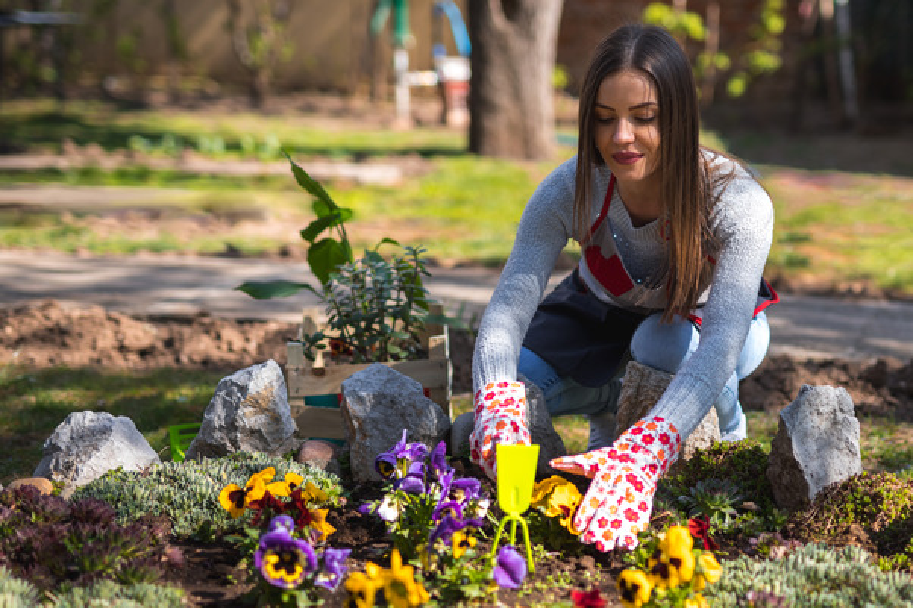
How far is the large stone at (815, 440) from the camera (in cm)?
254.1
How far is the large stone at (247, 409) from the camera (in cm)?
278.1
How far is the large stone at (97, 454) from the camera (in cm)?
269.3
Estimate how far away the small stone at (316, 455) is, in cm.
280.3
